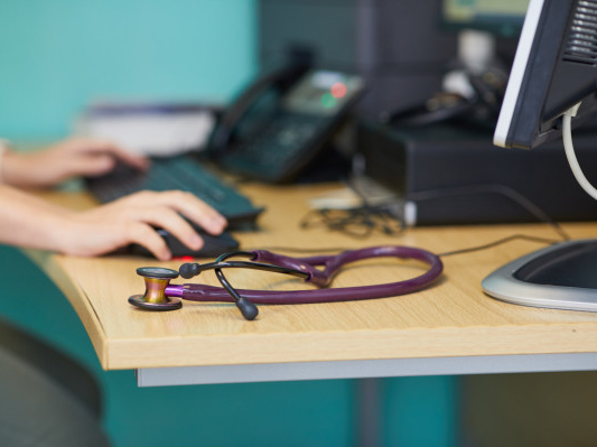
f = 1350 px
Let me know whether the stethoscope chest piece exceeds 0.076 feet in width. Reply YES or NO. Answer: YES
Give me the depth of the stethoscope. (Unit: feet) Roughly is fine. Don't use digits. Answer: four feet
